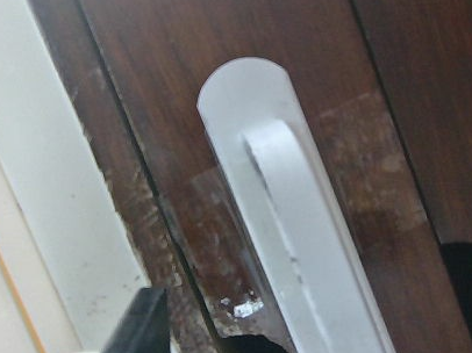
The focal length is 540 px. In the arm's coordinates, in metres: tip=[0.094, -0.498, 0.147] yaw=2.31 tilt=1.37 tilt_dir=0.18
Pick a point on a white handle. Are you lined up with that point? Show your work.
White handle: pixel (306, 259)
Where the gripper would land, going straight down: (357, 272)
Error right in the picture ≈ -0.006 m
Error up in the picture ≈ 0.020 m
Picture right, in the arm's axes = (cos(yaw), sin(yaw)) = (cos(2.31), sin(2.31)) = (-0.674, 0.739)
Picture up, in the arm's axes = (-sin(yaw), cos(yaw)) = (-0.739, -0.674)
Move = error right * picture right + error up * picture up = -0.006 * (-0.674, 0.739) + 0.020 * (-0.739, -0.674) = (-0.011, -0.018) m
Goal = tip + move = (0.094, -0.498) + (-0.011, -0.018) = (0.083, -0.516) m
Distance to move = sqrt((-0.011)^2 + (-0.018)^2) = 0.021 m
Lined up (within 0.02 m)? 0.021 >= 0.02, so no
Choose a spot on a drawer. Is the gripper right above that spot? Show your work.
Drawer: pixel (434, 49)
Where the gripper would land, going straight down: (357, 272)
Error right in the picture ≈ -0.057 m (measured in the arm's xy plane; from this camera angle, the point appears right of the landing spot)
Error up in the picture ≈ 0.006 m
Picture right, in the arm's axes = (cos(yaw), sin(yaw)) = (cos(2.31), sin(2.31)) = (-0.674, 0.739)
Picture up, in the arm's axes = (-sin(yaw), cos(yaw)) = (-0.739, -0.674)
Move = error right * picture right + error up * picture up = -0.057 * (-0.674, 0.739) + 0.006 * (-0.739, -0.674) = (0.034, -0.046) m
Goal = tip + move = (0.094, -0.498) + (0.034, -0.046) = (0.128, -0.544) m
Distance to move = sqrt(0.034^2 + (-0.046)^2) = 0.057 m
Lined up (within 0.02 m)? 0.057 >= 0.02, so no
